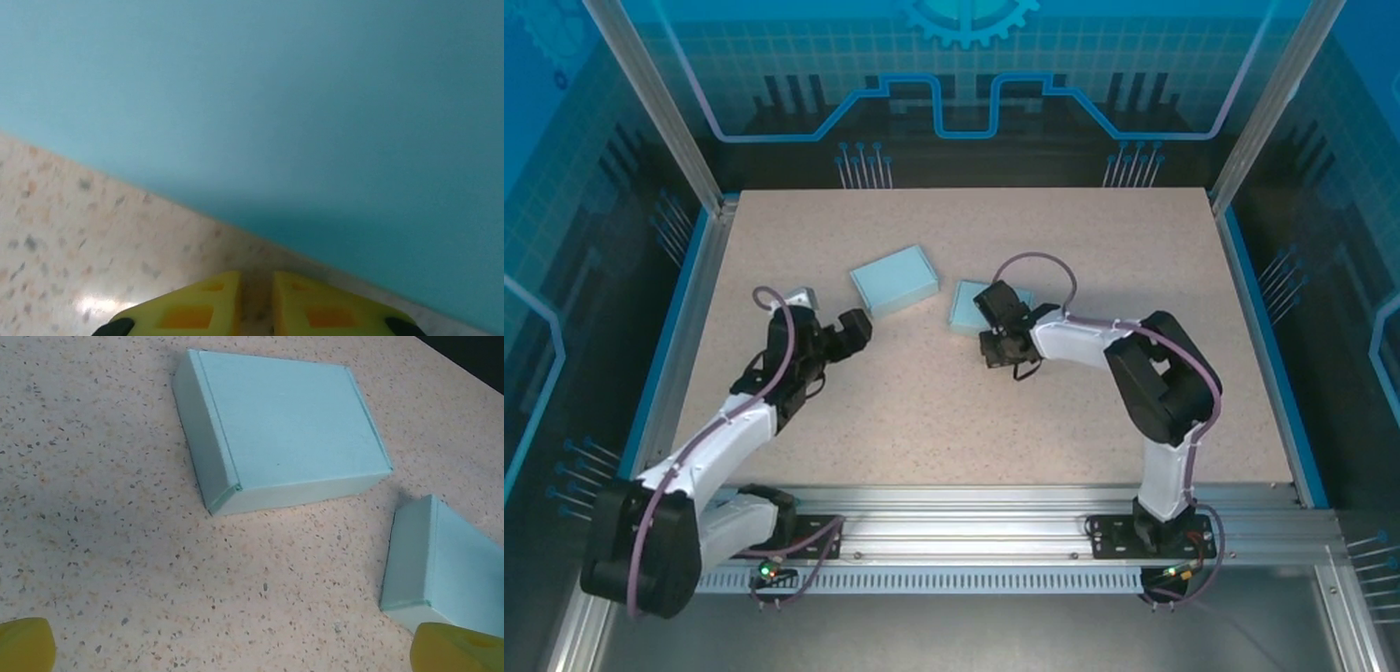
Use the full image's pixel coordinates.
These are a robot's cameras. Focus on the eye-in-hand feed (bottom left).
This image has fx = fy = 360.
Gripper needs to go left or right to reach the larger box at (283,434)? Right.
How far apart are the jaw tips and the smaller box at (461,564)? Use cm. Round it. 26 centimetres.
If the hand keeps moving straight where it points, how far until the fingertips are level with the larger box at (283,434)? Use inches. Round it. 7 inches.
